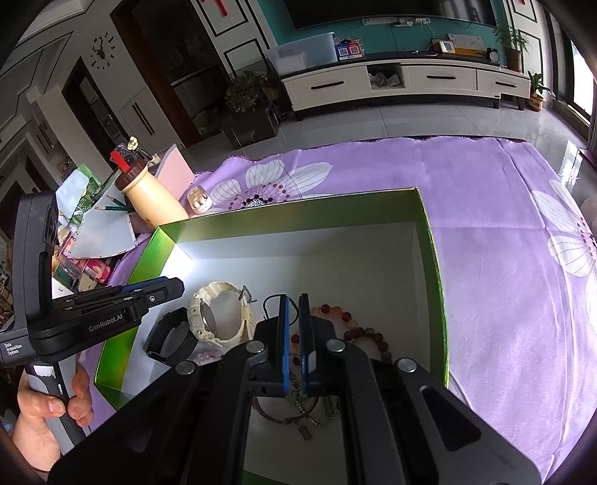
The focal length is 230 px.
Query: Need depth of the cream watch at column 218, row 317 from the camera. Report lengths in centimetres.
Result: 22.0 centimetres
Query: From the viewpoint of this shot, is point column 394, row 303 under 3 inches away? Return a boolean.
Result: false
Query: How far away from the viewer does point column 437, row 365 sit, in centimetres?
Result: 8.7 centimetres
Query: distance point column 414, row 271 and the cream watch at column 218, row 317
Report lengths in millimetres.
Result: 194 millimetres
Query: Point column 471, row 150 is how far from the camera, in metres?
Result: 0.250 metres
